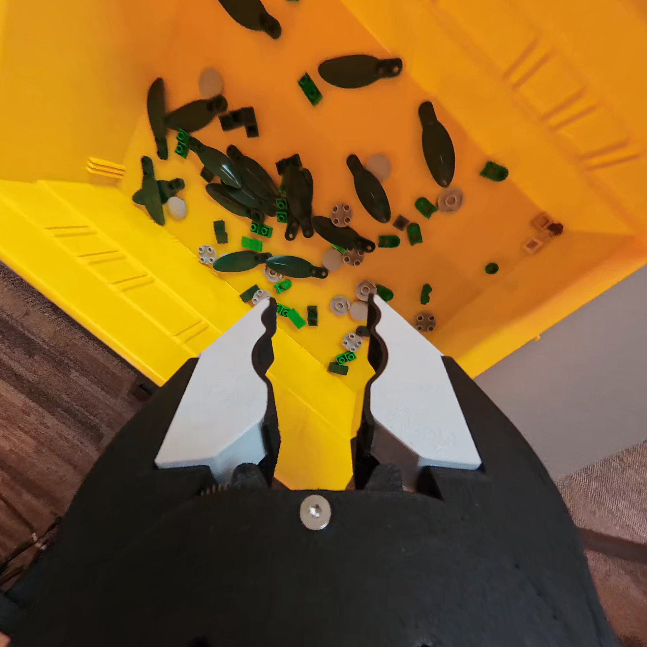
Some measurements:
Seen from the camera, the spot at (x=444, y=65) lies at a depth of 0.131 m.
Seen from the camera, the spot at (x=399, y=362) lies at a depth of 0.090 m.
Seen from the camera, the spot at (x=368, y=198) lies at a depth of 0.175 m.
